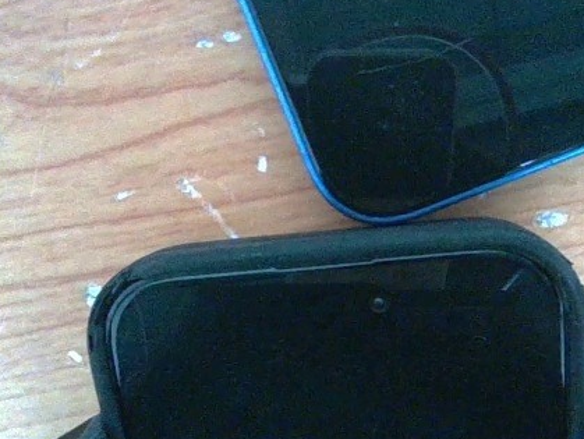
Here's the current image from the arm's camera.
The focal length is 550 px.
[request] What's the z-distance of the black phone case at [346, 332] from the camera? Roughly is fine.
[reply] 8 centimetres.
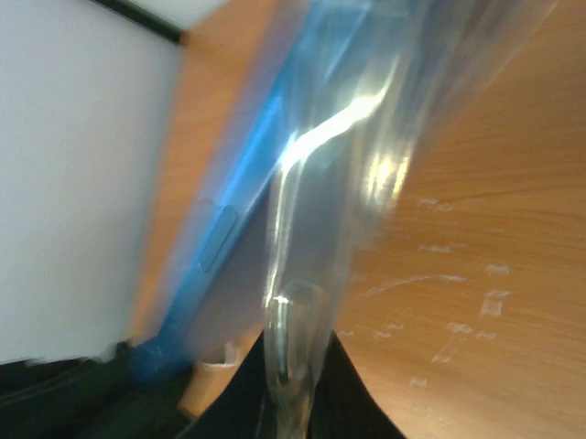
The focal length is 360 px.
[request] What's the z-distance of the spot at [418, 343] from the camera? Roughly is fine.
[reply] 29 centimetres.
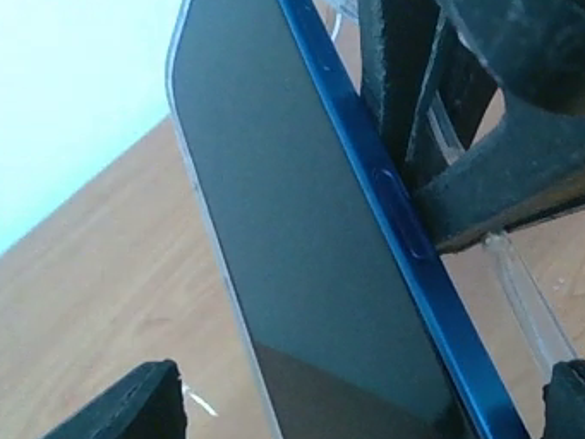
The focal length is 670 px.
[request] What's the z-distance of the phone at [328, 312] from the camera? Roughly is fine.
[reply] 13 centimetres.
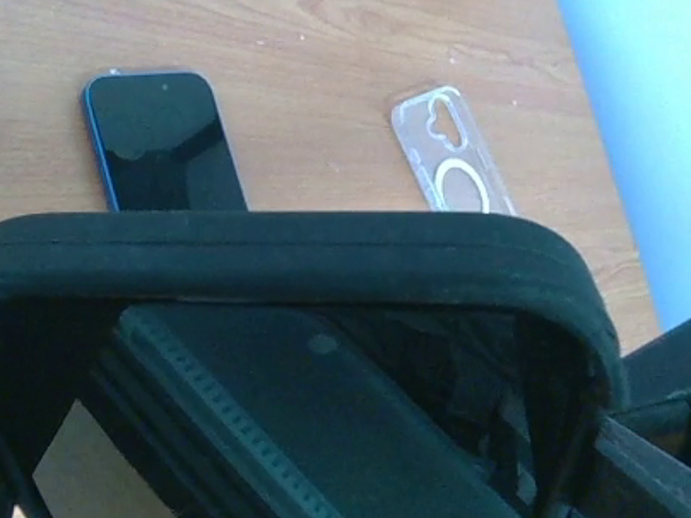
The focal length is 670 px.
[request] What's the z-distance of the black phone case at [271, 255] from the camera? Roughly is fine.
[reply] 7 centimetres.
